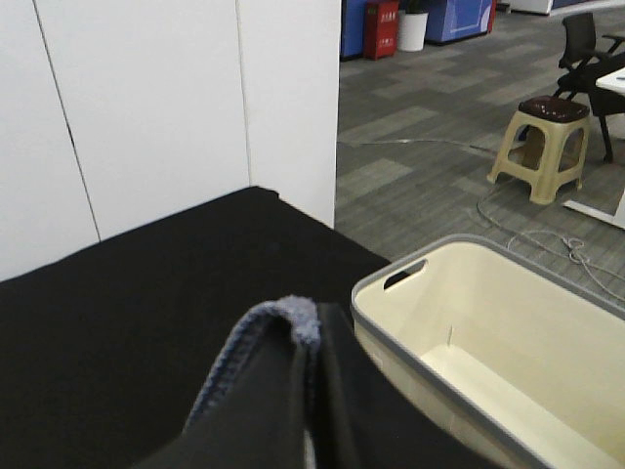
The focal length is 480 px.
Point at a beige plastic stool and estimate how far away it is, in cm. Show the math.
Pixel: (544, 137)
Edges: (530, 191), (567, 99)
Size in the image = √((567 − 530)² + (191 − 99)²) = 99 px
True size ≈ 52.1 cm
Depth = focal length × true size / size in the image = 480 × 52.1 / 99 = 252.6 cm
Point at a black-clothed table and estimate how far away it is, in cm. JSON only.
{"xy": [128, 323], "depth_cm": 83.2}
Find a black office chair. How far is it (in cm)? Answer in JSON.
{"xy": [585, 40], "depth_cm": 283.5}
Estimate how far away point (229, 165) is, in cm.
122.6
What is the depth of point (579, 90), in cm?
283.2
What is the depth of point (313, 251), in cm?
101.7
